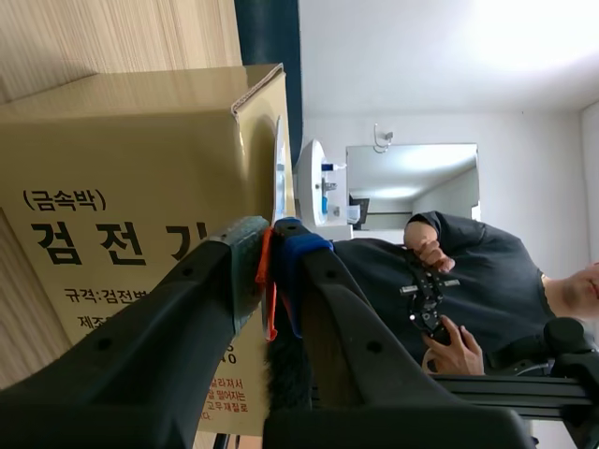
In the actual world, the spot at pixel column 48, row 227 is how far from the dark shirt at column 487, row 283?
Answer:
Approximately 106 centimeters
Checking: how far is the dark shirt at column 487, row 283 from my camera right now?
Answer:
Approximately 100 centimeters
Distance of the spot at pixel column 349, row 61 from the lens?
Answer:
Approximately 204 centimeters
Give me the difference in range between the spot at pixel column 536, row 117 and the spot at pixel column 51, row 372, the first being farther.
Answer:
Approximately 248 centimeters
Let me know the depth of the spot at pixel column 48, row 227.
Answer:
Approximately 14 centimeters
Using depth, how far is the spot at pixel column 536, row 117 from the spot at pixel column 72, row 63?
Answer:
Approximately 300 centimeters
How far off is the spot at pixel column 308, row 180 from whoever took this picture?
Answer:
Approximately 242 centimeters
